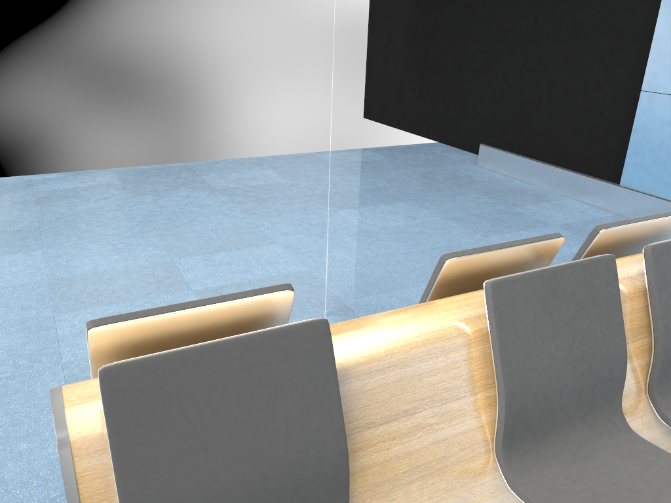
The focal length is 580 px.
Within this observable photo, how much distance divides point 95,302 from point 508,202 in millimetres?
3614

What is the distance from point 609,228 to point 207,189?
3973 millimetres

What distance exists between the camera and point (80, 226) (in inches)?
170

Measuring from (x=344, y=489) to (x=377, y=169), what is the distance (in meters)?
5.08

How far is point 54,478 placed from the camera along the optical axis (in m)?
2.02

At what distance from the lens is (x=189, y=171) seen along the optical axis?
19.2 feet

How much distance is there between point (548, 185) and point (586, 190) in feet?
1.46

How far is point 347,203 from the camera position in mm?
5075

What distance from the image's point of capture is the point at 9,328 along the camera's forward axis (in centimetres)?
294

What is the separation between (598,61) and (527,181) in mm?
1275

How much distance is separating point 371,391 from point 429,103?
6.82 m

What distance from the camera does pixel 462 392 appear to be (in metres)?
1.56

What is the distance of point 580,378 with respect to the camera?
1.67 metres

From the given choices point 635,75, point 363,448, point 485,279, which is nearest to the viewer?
point 363,448

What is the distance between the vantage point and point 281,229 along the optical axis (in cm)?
441

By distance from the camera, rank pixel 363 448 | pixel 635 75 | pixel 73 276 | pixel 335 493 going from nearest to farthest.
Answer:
pixel 335 493, pixel 363 448, pixel 73 276, pixel 635 75

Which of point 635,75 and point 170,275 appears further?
point 635,75

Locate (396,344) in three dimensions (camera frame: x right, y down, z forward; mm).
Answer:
(154, 236, 1476)

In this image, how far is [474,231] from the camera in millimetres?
4516

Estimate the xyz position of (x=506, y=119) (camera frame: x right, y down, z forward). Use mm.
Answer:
(1925, -1489, 6555)

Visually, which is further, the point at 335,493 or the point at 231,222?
the point at 231,222

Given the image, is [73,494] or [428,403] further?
[428,403]

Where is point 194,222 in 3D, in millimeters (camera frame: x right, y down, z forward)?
(-1091, -225, 4489)
